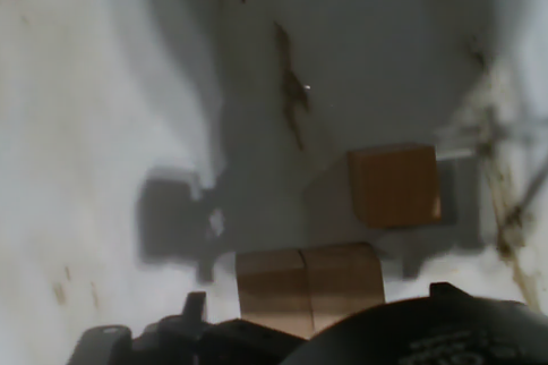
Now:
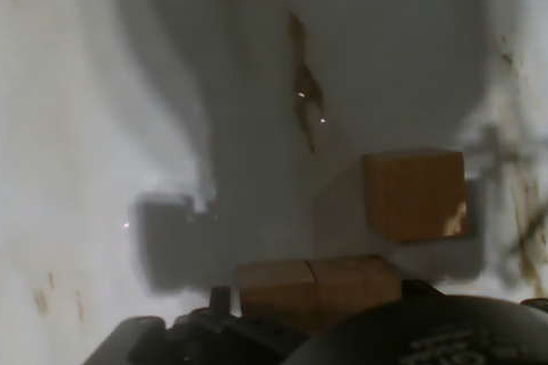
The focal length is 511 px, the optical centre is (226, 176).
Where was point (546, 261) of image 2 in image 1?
[523, 243]
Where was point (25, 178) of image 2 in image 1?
[41, 182]
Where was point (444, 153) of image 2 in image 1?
[417, 147]
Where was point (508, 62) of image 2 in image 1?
[481, 61]
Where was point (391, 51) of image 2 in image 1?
[370, 54]
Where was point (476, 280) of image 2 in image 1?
[455, 263]
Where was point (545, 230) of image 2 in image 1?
[521, 215]
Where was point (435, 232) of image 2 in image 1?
[416, 220]
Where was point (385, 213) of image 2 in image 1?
[366, 204]
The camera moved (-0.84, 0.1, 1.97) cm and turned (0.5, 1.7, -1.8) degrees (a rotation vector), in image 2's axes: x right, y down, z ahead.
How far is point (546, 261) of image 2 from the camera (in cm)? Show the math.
Same point in image 1: (523, 243)
Lens distortion: small
Without the rotation = (523, 243) rotated by (-0.5, -1.7, 1.8) degrees = (501, 255)
Disparity in x = 501 − 546 = -45 px
Pixels from centre = 501 − 226 = 275 px
Depth = (focal length × move right − pixels from centre × move ahead) ÷ disparity = (511 × (-0.84) − 275 × 1.97) ÷ (-45) = (-429.24 − 541.75) ÷ (-45) = -970.99 ÷ (-45) = 21.6 cm
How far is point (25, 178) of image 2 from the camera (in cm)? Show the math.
Same point in image 1: (41, 182)
Lens distortion: small
Without the rotation = (41, 182) rotated by (-0.5, -1.7, 1.8) degrees = (23, 180)
Disparity in x = 23 − 25 = -2 px, too small to triangulate
Depth ≈ 21.6 cm
